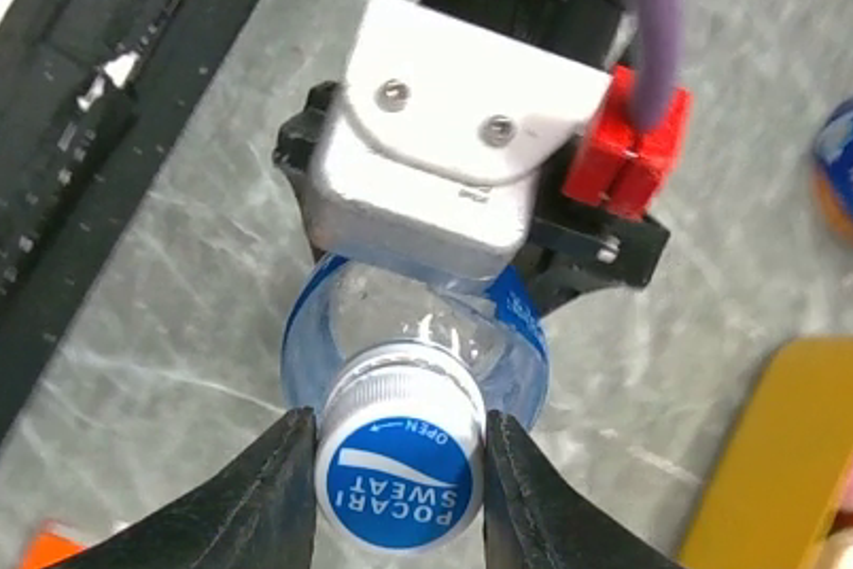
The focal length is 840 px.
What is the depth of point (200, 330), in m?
0.443
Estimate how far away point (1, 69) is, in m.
0.398
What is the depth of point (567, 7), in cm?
21.5
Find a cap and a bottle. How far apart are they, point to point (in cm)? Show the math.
Cap: pixel (402, 419), depth ≈ 13.5 cm
Bottle: pixel (402, 364), depth ≈ 14.7 cm
Difference in the image plane ≈ 0.8 cm
Depth difference = 14.7 − 13.5 = 1.2 cm
Distance = √(difference in the image plane² + depth difference²) = √(0.8² + 1.2²) = 1.4 cm
